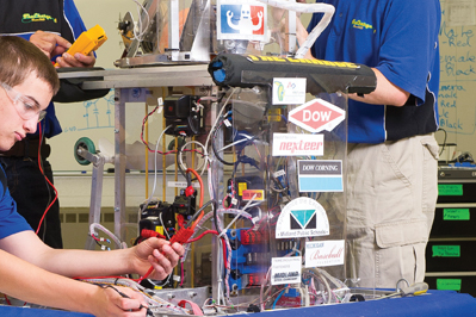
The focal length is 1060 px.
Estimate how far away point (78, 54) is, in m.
3.611
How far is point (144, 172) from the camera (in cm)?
349.1
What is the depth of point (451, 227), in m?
5.606
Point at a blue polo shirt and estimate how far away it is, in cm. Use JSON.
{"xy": [387, 43], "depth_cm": 321.7}
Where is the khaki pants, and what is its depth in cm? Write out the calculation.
Position in the image: (390, 210)
Edges: (379, 287), (401, 140)
Span in pixels = √((401 − 379)² + (287 − 140)²) = 149 px
Physical span ≈ 45.8 cm
Depth = focal length × physical span / span in pixels = 1060 × 45.8 / 149 = 325.8 cm
